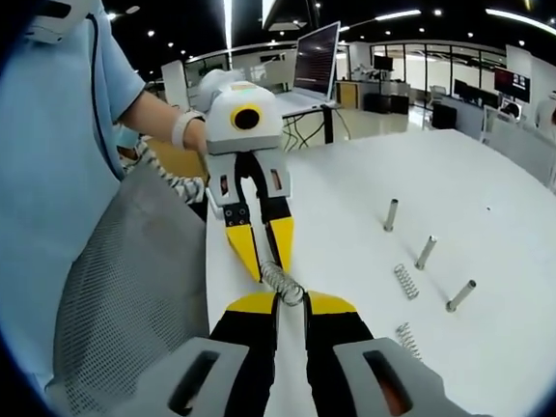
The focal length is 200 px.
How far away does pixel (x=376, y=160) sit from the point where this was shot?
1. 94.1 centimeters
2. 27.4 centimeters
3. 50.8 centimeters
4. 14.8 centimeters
3.
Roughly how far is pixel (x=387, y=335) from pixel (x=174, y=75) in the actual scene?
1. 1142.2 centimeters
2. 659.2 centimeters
2.
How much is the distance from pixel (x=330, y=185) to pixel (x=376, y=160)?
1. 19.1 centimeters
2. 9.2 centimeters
1.
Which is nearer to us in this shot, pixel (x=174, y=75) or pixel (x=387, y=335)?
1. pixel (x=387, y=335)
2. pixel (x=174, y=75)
1.
